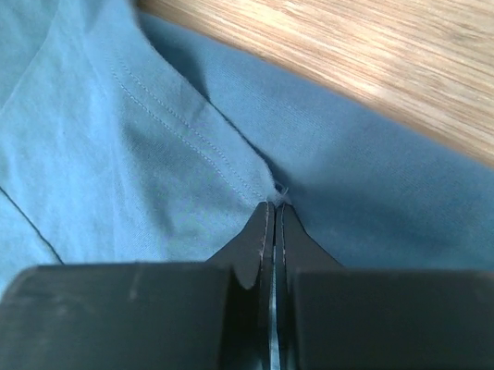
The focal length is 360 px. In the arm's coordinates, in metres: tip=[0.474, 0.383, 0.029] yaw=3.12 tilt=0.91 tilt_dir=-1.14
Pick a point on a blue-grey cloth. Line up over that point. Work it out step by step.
Blue-grey cloth: at (140, 136)
Going straight down, the gripper lands at: (275, 212)
Error right in the picture: about -0.070 m
Error up in the picture: about 0.032 m
Picture right, in the arm's axes = (cos(yaw), sin(yaw)) = (cos(3.12), sin(3.12)) = (-1.000, 0.022)
Picture up, in the arm's axes = (-sin(yaw), cos(yaw)) = (-0.022, -1.000)
Move = error right * picture right + error up * picture up = -0.070 * (-1.000, 0.022) + 0.032 * (-0.022, -1.000) = (0.069, -0.034) m
New position = tip + move = (0.474, 0.383) + (0.069, -0.034) = (0.543, 0.349) m
Distance to move = sqrt(0.069^2 + (-0.034)^2) = 0.077 m
Already lined up (within 0.02 m)? 0.077 >= 0.02, so no
